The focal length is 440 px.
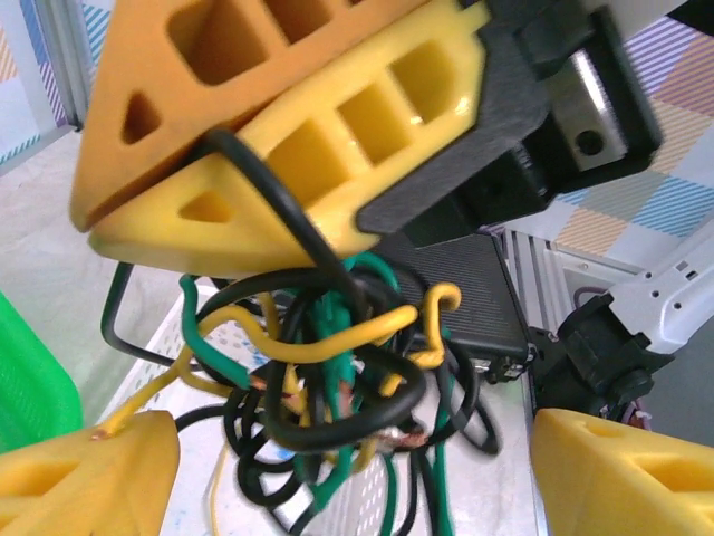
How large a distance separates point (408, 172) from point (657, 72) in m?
0.652

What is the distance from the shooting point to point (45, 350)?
314mm

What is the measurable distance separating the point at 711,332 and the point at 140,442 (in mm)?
808

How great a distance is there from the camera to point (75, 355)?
0.419m

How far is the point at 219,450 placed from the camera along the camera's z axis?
0.384 meters

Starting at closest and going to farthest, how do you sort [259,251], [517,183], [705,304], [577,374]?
[259,251] < [517,183] < [705,304] < [577,374]

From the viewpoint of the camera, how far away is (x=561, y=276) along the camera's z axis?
67.0 centimetres

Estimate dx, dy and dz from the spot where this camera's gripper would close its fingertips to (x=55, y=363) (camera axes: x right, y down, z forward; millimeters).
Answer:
(-212, 32, 217)

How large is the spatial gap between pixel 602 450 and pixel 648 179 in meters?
0.707

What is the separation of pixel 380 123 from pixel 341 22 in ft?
0.048

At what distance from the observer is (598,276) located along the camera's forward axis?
691 mm

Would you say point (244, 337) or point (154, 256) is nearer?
point (154, 256)

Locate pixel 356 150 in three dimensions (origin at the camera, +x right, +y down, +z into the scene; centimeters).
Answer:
(0.1, -1.7, 6.3)

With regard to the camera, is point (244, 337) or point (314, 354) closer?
point (314, 354)

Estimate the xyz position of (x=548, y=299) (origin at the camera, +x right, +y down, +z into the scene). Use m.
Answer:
(0.283, 0.043, 0.625)

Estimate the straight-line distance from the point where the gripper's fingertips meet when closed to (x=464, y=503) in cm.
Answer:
36.9

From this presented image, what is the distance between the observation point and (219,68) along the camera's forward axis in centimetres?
6.5

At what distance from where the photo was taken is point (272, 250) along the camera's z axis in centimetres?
6.1

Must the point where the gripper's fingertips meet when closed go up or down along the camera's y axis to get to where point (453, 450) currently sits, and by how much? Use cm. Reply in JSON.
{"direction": "down", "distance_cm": 14.5}

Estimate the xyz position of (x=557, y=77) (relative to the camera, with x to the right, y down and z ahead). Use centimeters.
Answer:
(4.4, -4.1, 9.2)

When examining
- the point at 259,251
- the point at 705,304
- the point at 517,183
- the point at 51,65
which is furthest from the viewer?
the point at 51,65

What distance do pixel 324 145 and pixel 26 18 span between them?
29.90 inches

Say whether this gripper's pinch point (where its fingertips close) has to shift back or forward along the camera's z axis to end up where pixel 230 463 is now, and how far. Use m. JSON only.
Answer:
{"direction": "forward", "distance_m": 0.285}

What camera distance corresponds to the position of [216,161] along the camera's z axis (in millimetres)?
58

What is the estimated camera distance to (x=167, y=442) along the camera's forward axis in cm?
8.9

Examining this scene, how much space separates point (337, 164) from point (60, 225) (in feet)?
1.928

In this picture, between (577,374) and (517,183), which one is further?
(577,374)
